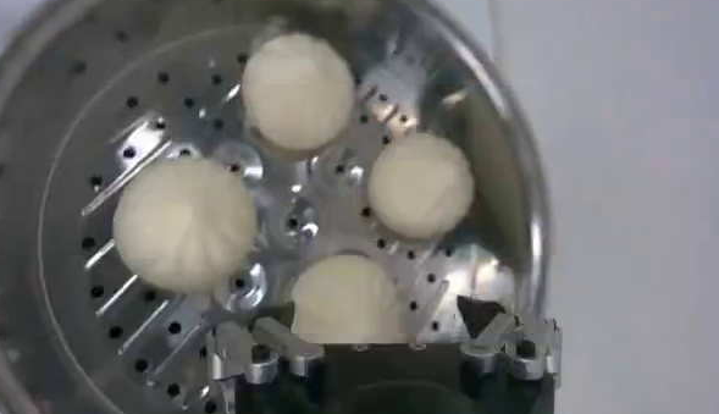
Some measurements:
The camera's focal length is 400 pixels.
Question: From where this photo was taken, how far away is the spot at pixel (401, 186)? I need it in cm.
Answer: 26.1

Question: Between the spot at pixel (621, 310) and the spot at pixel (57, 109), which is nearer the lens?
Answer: spot at pixel (57, 109)

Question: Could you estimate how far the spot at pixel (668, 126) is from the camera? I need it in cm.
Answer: 43.1

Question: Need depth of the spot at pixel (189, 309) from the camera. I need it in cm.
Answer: 23.2

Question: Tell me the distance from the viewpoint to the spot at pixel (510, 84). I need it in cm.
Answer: 54.7

